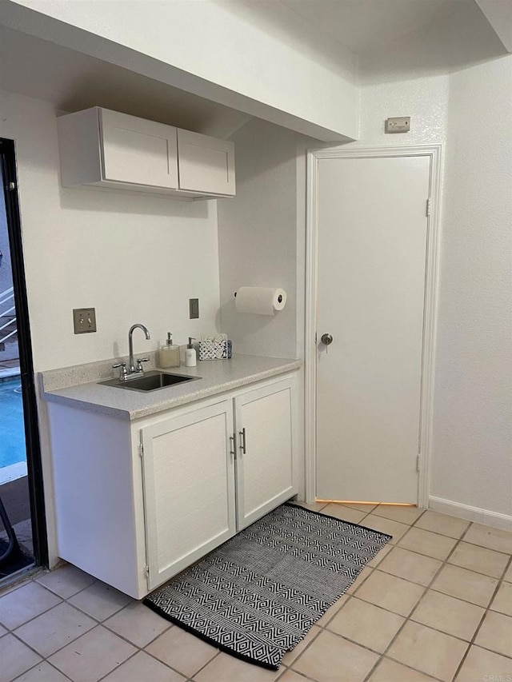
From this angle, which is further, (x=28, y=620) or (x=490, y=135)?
(x=490, y=135)

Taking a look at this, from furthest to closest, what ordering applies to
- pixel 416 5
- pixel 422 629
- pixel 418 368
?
pixel 418 368 > pixel 416 5 > pixel 422 629

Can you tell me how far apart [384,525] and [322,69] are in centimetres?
229

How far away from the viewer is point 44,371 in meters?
2.32

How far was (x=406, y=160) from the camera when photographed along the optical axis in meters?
2.73

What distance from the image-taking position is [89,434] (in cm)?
218

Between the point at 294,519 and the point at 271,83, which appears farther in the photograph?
the point at 294,519

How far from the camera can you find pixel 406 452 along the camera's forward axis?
2939 mm

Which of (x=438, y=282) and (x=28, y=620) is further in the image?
(x=438, y=282)

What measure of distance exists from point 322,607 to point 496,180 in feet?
6.90

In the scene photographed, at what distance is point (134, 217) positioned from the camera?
2668 millimetres

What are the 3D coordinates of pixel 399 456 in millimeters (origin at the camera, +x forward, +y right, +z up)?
(2955, 798, -644)

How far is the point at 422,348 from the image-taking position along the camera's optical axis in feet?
9.30

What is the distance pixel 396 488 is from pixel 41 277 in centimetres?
216

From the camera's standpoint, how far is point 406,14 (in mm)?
2475

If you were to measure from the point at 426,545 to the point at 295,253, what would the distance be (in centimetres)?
164

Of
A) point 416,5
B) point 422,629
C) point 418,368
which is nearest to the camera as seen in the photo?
point 422,629

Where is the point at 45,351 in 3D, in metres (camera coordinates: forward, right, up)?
(2.33, -0.92, -0.05)

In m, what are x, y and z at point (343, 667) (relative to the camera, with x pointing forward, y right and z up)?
(1.85, 0.30, -1.13)

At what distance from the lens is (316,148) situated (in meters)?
2.83

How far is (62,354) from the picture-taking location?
2396mm

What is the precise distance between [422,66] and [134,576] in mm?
2711

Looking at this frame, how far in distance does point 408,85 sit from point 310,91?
2.11 feet
